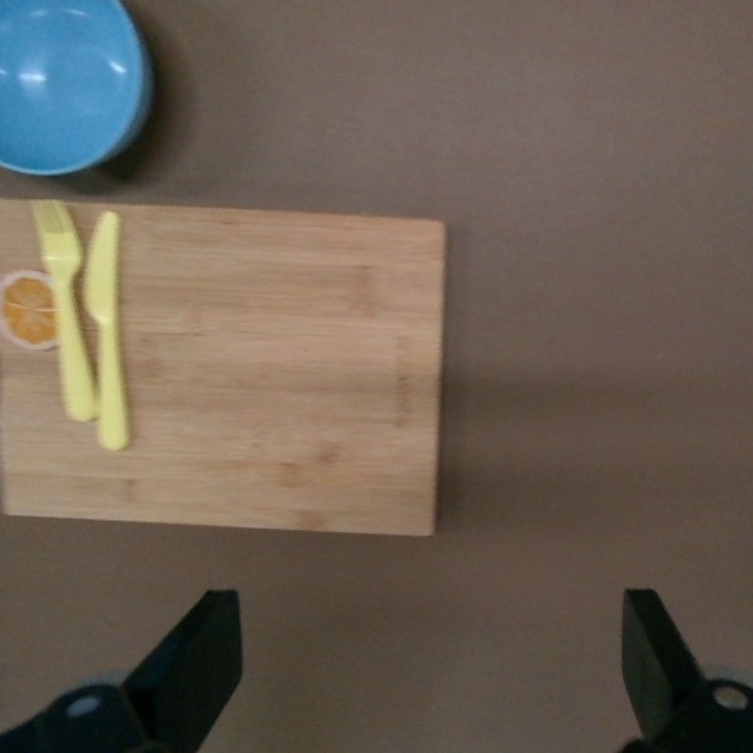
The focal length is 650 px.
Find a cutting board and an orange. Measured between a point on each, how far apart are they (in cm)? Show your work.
Cutting board: at (285, 330), depth ≈ 46.5 cm
Orange: at (20, 305), depth ≈ 45.7 cm
Difference across the image ≈ 18.8 cm
Depth difference = 46.5 - 45.7 = 0.8 cm
Distance = √(difference across the image² + depth difference²) = √(18.8² + 0.8²) = 18.8 cm
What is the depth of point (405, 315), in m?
0.464
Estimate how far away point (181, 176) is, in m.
0.459
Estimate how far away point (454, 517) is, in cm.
50.5
